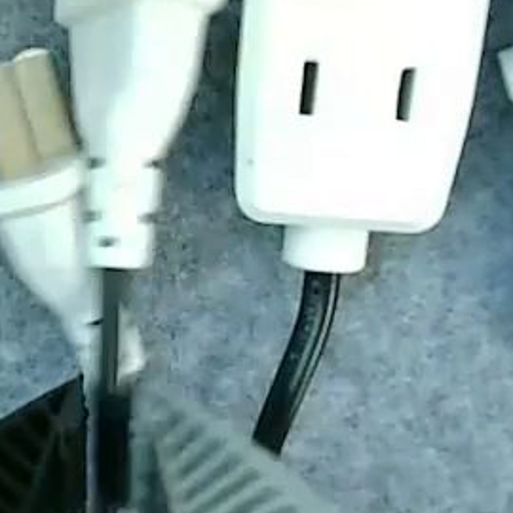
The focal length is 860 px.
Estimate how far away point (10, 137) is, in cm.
12.4
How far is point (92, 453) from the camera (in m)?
0.128
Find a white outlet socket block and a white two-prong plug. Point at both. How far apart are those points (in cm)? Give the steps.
White outlet socket block: pixel (360, 33), depth ≈ 10.3 cm
White two-prong plug: pixel (137, 23), depth ≈ 10.8 cm
Offset in the image plane ≈ 2.7 cm
Depth offset = 10.8 − 10.3 = 0.5 cm
Straight-line distance = √(offset in the image plane² + depth offset²) = √(2.7² + 0.5²) = 2.7 cm
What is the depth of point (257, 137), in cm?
10.9
